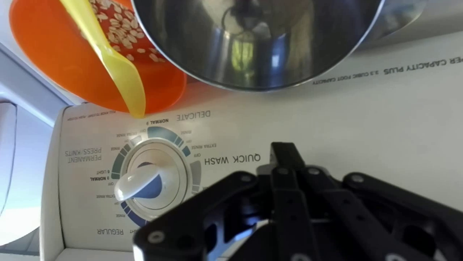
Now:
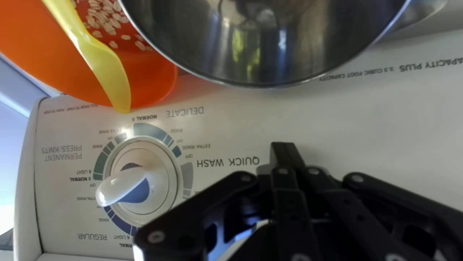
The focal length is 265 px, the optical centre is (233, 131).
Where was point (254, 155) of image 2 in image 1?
[255, 152]
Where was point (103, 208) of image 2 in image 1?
[120, 205]
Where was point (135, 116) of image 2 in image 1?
[149, 120]
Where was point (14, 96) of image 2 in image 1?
[40, 106]
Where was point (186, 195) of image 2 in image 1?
[195, 191]
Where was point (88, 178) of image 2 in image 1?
[107, 177]
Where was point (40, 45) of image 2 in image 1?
[68, 59]
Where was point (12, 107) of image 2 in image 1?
[38, 117]
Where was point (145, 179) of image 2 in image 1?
[158, 176]
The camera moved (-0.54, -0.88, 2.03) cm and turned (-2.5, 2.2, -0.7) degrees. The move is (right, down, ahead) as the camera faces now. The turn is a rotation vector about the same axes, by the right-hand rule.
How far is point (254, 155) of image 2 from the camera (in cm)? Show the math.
Same point in image 1: (255, 152)
Lens distortion: small
Corrected for the turn = (255, 152) rotated by (2.5, -2.2, 0.7) degrees = (245, 141)
Shift in y = 141 − 155 = -14 px
Pixels from centre = 141 − 131 = 10 px
Depth = (focal length × move down − pixels from centre × move ahead) / shift = (265 × (-0.88) − 10 × 2.03) / (-14) = (-233.2 − 20.3) / (-14) = -253.5 / (-14) = 18.1 cm
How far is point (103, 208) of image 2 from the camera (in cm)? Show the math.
Same point in image 1: (120, 205)
Lens distortion: small
Corrected for the turn = (120, 205) rotated by (2.5, -2.2, 0.7) degrees = (108, 192)
Shift in y = 192 − 208 = -16 px
Pixels from centre = 192 − 131 = 61 px
Depth = (focal length × move down − pixels from centre × move ahead) / shift = (265 × (-0.88) − 61 × 2.03) / (-16) = (-233.2 − 123.83) / (-16) = -357.03 / (-16) = 22.3 cm
